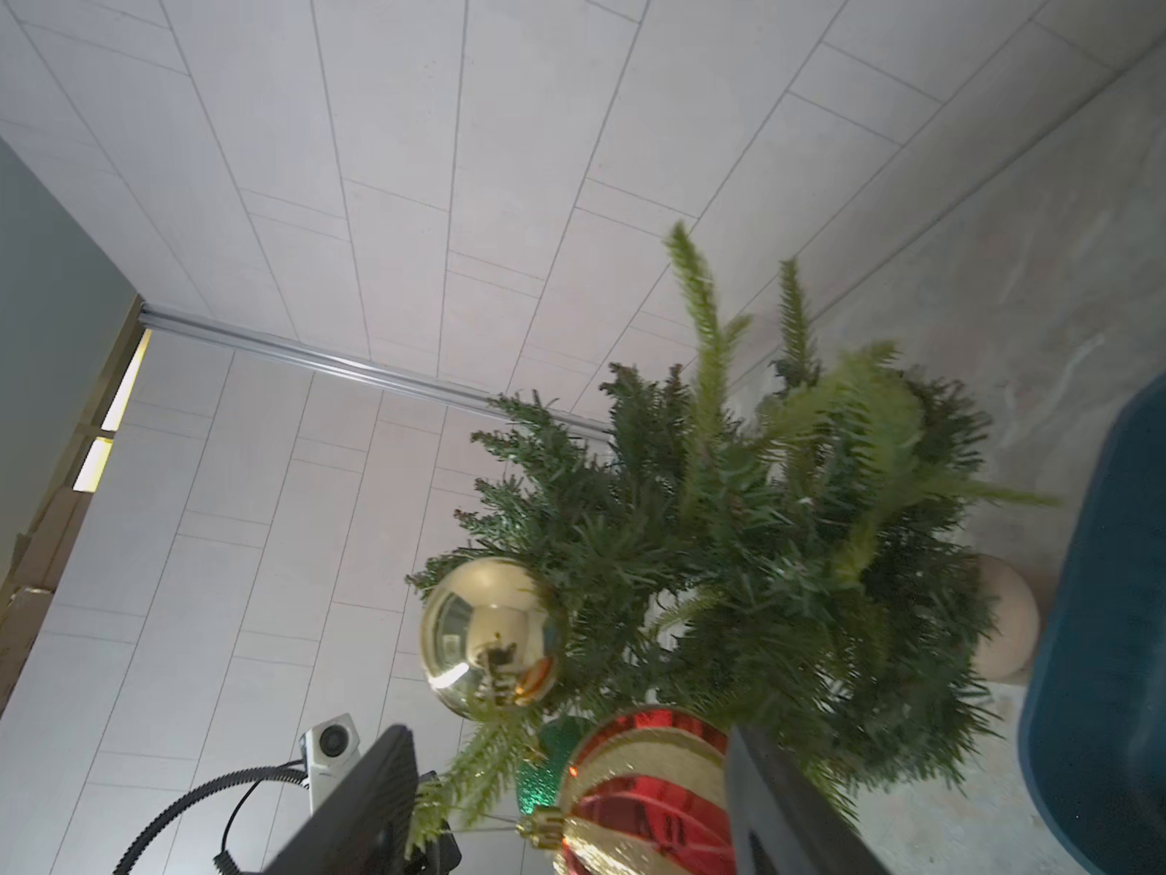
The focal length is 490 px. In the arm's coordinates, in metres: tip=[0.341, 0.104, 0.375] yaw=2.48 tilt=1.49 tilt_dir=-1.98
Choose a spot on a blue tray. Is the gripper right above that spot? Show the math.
Blue tray: pixel (1123, 723)
Going straight down, the gripper lands: right of the picture
Gap right in the picture ≈ -0.073 m
Gap up in the picture ≈ 0.077 m
Picture right, in the arm's axes = (cos(yaw), sin(yaw)) = (cos(2.48), sin(2.48)) = (-0.789, 0.614)
Picture up, in the arm's axes = (-sin(yaw), cos(yaw)) = (-0.614, -0.789)
Move = gap right × picture right + gap up × picture up = -0.073 × (-0.789, 0.614) + 0.077 × (-0.614, -0.789) = (0.010, -0.106) m
Target = tip + move = (0.341, 0.104) + (0.010, -0.106) = (0.351, -0.002) m
Distance to move = √(0.010² + (-0.106)²) = 0.106 m
Lined up (within 0.02 m)? 0.106 ≥ 0.02, so no
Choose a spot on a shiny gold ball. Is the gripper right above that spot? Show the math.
Shiny gold ball: pixel (490, 631)
Going straight down, the gripper lands: right of the picture
Gap right in the picture ≈ -0.066 m
Gap up in the picture ≈ 0.057 m
Picture right, in the arm's axes = (cos(yaw), sin(yaw)) = (cos(2.48), sin(2.48)) = (-0.789, 0.614)
Picture up, in the arm's axes = (-sin(yaw), cos(yaw)) = (-0.614, -0.789)
Move = gap right × picture right + gap up × picture up = -0.066 × (-0.789, 0.614) + 0.057 × (-0.614, -0.789) = (0.017, -0.085) m
Target = tip + move = (0.341, 0.104) + (0.017, -0.085) = (0.358, 0.019) m
Distance to move = √(0.017² + (-0.085)²) = 0.087 m
Lined up (within 0.02 m)? 0.087 ≥ 0.02, so no
